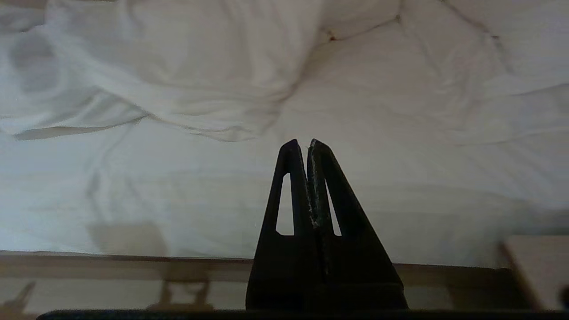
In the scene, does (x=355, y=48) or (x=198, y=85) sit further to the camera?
(x=355, y=48)

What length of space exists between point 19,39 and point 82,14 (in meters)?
0.108

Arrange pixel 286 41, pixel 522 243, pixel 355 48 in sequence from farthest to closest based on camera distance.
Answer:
pixel 355 48 > pixel 286 41 > pixel 522 243

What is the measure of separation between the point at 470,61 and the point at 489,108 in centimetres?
13.5

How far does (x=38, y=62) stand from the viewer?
451 mm

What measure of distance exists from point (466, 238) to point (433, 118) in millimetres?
226

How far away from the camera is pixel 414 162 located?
1.577 ft

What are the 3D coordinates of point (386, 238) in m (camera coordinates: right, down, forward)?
(0.181, 0.140, 0.523)

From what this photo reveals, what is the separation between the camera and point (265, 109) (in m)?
0.537

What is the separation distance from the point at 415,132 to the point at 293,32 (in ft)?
0.988

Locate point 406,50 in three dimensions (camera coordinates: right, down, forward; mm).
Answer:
(323, -300, 778)

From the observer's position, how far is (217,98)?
50.7 centimetres

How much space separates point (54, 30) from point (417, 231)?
0.711m

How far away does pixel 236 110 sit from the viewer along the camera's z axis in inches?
19.97

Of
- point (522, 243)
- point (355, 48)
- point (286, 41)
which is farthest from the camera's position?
point (355, 48)

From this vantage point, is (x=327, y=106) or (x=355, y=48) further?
(x=355, y=48)

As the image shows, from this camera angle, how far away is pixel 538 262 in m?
0.420

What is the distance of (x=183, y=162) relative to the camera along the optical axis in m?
0.488

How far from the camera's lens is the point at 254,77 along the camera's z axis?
563 mm

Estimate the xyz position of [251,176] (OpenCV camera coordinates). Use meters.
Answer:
(-0.060, 0.026, 0.485)

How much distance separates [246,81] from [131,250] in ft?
1.367

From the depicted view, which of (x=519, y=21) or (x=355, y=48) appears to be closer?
(x=519, y=21)

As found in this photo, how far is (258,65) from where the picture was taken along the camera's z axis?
0.562 m
